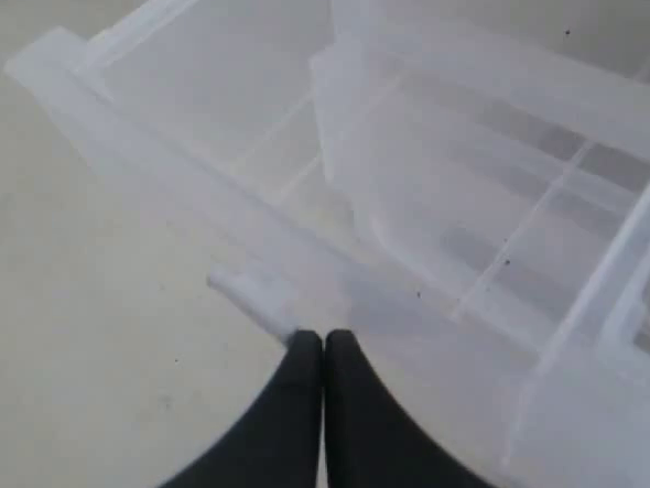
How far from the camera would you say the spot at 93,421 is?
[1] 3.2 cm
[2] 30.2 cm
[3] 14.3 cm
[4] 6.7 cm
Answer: 2
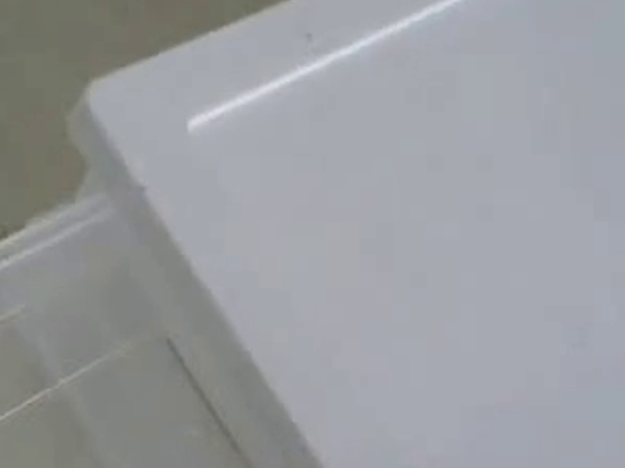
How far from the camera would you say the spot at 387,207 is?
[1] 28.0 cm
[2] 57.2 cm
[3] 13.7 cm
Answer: 1
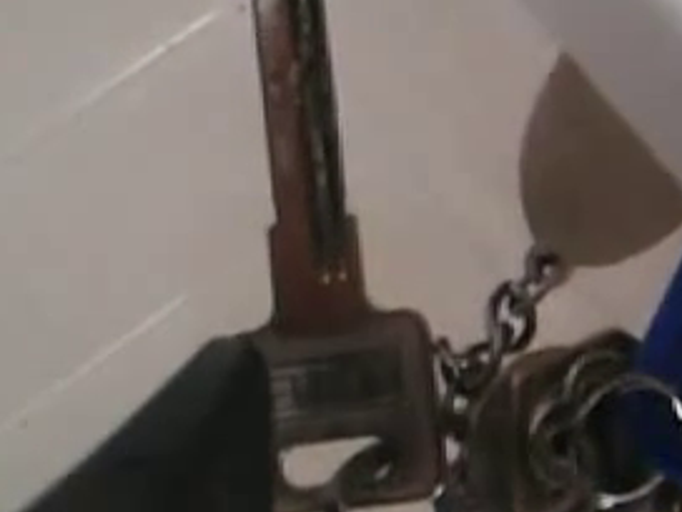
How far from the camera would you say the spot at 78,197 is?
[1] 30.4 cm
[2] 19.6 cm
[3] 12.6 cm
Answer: 1
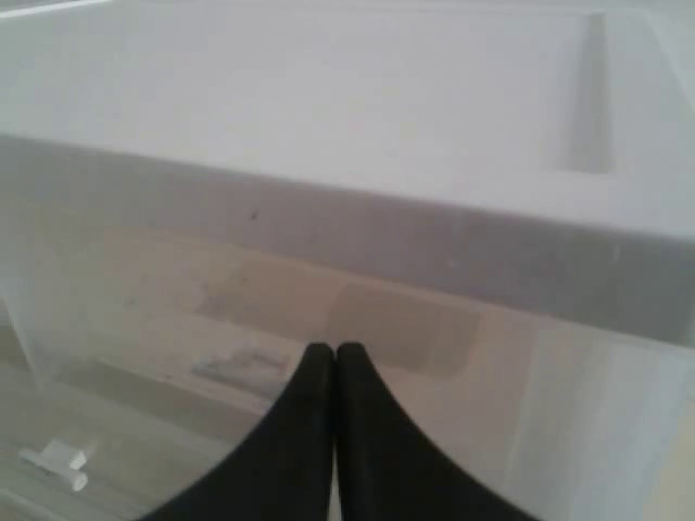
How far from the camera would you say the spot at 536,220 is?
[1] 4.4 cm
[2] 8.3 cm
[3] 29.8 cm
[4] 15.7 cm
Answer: 2
